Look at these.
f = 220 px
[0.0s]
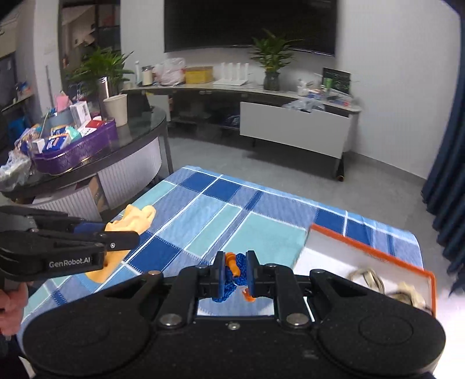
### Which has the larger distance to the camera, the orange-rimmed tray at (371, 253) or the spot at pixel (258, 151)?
The spot at pixel (258, 151)

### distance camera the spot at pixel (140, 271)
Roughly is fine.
277 mm

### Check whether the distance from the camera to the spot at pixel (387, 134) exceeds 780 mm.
Yes

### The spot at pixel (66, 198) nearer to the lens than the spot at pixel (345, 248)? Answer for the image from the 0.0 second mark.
No

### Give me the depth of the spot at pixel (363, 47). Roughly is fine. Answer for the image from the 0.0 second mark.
885 mm

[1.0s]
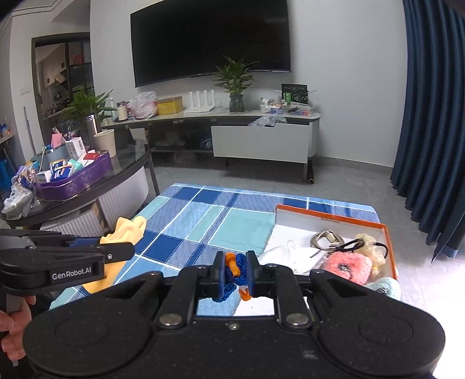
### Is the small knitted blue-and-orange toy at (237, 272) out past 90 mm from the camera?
Yes

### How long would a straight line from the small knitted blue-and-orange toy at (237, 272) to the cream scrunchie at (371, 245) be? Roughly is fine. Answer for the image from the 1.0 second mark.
258 mm

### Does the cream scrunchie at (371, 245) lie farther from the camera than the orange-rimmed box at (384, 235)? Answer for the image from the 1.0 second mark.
No

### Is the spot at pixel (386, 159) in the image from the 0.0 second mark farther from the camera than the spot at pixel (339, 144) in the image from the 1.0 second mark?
No

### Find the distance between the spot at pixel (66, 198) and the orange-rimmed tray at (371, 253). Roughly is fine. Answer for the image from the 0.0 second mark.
646 mm

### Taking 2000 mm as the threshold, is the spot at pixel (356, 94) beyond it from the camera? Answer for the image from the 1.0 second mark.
No

